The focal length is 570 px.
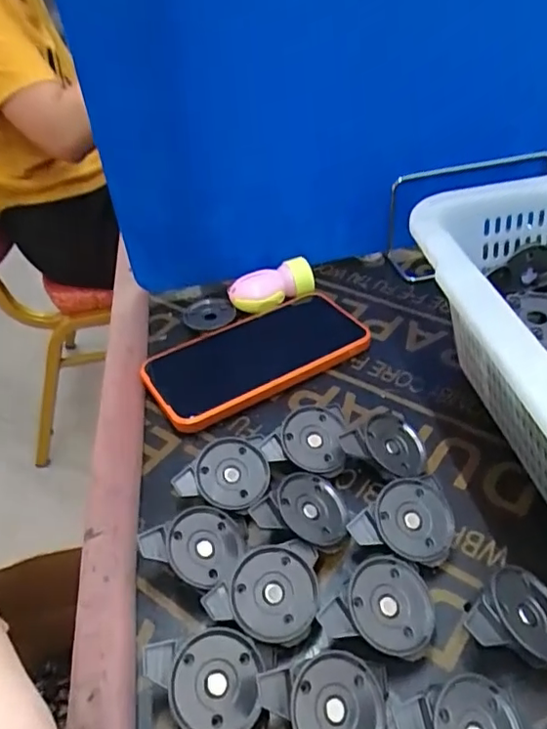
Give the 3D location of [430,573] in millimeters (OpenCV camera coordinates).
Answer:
(82, 109, 298)

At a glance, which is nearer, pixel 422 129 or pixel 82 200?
pixel 422 129

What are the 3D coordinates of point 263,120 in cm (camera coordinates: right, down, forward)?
(-0.4, -10.5, 24.4)

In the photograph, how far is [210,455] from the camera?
13.19 inches

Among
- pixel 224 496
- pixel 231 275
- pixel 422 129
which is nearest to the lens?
pixel 224 496

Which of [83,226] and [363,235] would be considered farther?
[83,226]

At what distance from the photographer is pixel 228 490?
0.328m

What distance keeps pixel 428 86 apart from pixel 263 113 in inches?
6.48

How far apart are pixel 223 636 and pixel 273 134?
0.233 m

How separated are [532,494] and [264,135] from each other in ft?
0.798

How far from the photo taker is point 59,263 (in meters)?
1.374

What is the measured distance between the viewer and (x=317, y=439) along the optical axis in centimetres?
34.8

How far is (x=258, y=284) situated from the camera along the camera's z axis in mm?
467

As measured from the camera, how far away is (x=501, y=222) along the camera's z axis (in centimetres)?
36.0

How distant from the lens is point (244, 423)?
38.6cm

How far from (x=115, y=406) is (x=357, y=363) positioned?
0.582 feet

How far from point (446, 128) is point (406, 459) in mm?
251

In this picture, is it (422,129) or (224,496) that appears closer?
(224,496)

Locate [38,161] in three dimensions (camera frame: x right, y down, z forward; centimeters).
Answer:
(-40.8, -35.2, 98.4)

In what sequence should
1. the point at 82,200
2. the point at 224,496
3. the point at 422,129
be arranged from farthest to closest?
the point at 82,200 > the point at 422,129 > the point at 224,496

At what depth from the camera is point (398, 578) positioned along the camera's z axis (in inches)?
10.75

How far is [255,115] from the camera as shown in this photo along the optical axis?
0.235 m

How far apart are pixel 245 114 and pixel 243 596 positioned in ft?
0.715
